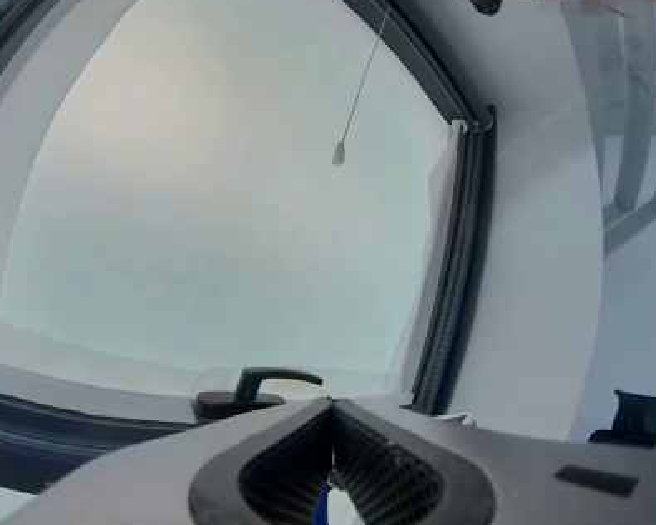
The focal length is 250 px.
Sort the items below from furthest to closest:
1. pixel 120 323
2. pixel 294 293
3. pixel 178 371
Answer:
1. pixel 294 293
2. pixel 178 371
3. pixel 120 323

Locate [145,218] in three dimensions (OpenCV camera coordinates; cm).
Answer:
(-19.5, -4.9, 23.3)

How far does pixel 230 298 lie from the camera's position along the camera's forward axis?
0.29 meters

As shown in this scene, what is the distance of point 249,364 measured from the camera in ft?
1.02

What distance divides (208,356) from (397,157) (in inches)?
18.69

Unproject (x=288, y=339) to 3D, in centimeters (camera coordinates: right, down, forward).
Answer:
(-5.7, 11.1, 34.6)

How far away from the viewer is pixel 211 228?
27.8 cm

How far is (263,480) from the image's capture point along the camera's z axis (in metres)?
0.06

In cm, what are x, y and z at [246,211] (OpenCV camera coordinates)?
(-10.1, -6.4, 30.2)

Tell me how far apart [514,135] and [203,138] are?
72.5cm

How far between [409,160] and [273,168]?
1.030 ft

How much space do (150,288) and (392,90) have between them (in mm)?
553

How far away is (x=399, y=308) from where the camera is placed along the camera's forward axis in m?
0.50

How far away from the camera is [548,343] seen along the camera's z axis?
14.80 inches

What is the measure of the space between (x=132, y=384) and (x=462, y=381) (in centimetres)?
59.2

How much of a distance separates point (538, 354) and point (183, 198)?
2.092ft

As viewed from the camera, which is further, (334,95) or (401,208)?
(401,208)

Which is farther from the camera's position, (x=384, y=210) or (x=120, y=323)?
(x=384, y=210)

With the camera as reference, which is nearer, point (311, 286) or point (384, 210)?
point (311, 286)

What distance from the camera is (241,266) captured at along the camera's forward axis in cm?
30.2

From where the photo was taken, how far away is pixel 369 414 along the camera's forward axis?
0.09m

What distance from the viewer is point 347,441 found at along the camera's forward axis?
0.09m

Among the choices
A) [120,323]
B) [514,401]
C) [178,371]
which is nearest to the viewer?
[120,323]
